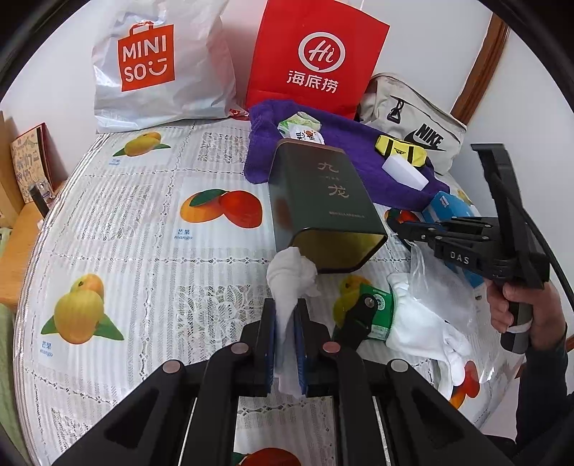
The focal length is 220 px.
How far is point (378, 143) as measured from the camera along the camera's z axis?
37.5 cm

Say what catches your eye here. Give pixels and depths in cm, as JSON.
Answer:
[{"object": "dark green tin", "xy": [323, 201], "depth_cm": 15.7}, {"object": "green label", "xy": [383, 313], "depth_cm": 18.4}, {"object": "white glove", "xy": [420, 323], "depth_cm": 16.8}]

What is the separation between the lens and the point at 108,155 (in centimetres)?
21.7

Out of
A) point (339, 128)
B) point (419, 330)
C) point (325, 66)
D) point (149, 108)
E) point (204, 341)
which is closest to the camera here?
point (204, 341)

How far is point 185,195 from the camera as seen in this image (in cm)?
21.0

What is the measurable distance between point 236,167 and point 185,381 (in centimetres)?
24.3

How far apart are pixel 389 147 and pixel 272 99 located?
24.7 centimetres

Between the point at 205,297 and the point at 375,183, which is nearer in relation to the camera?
the point at 205,297

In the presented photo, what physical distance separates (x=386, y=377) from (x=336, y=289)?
0.131 meters

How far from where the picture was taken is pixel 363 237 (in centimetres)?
15.6

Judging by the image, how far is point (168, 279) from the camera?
15.8 centimetres

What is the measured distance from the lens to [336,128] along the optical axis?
1.258 ft

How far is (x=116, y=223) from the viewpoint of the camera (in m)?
0.170

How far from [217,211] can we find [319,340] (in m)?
0.164

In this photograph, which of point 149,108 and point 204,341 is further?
point 149,108

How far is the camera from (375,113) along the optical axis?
0.399 m

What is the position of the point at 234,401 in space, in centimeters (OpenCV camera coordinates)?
(-1.5, 4.8, 5.6)

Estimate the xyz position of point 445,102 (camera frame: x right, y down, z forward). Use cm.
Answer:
(45.6, -41.1, 38.5)
